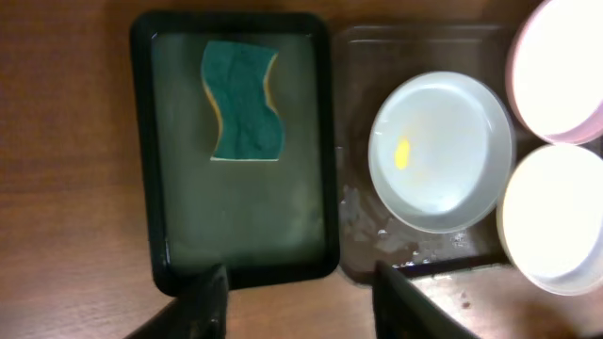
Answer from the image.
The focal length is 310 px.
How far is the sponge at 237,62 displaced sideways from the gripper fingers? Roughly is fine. Roughly 6 cm to the left.
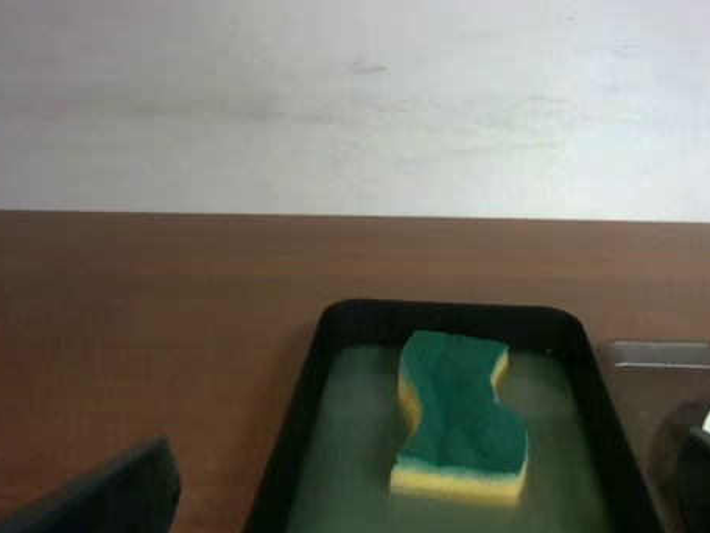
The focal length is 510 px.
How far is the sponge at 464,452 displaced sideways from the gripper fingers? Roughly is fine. Roughly 2 cm to the right.
